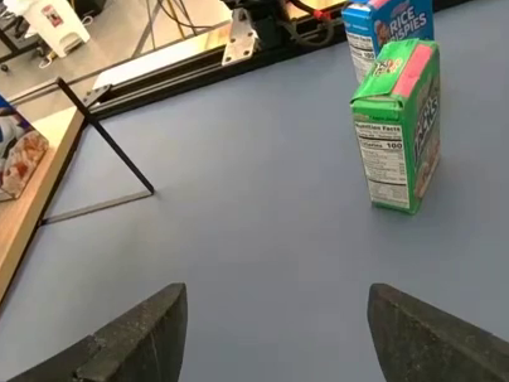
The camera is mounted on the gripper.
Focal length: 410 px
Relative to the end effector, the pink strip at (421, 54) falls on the right.
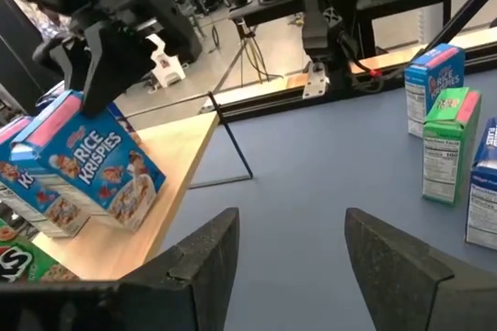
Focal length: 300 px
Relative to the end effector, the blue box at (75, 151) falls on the left.
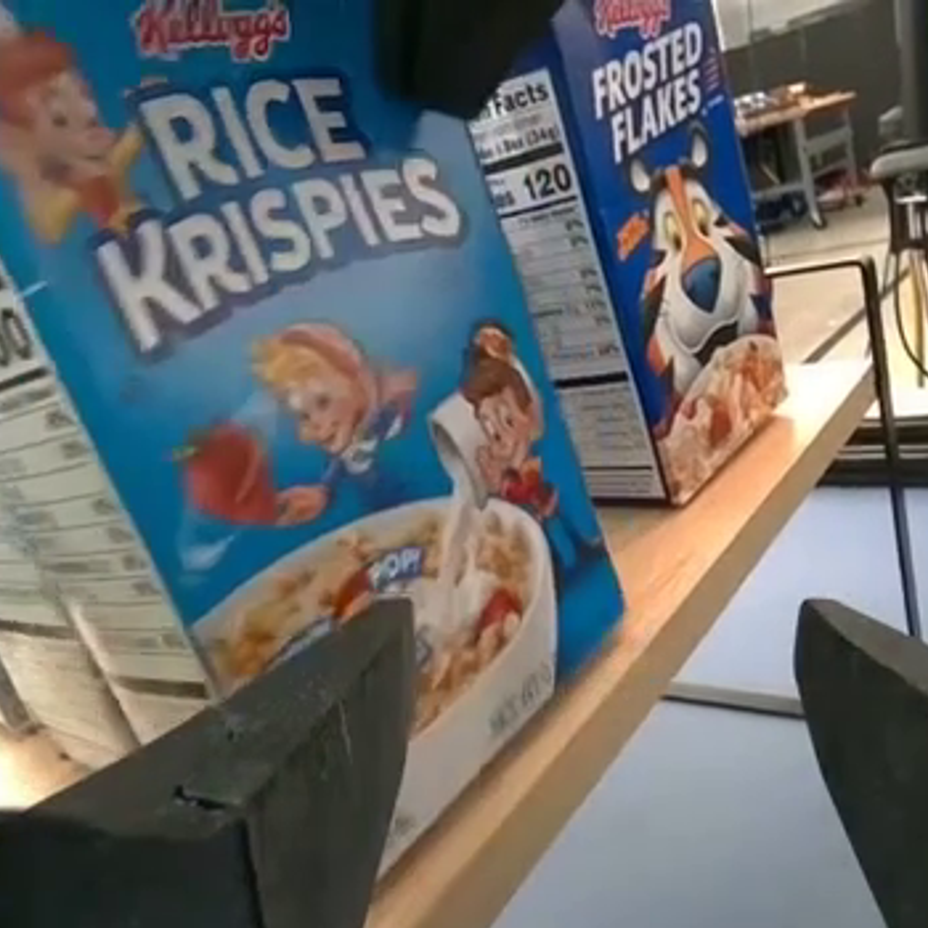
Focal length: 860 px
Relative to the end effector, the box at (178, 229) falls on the left.
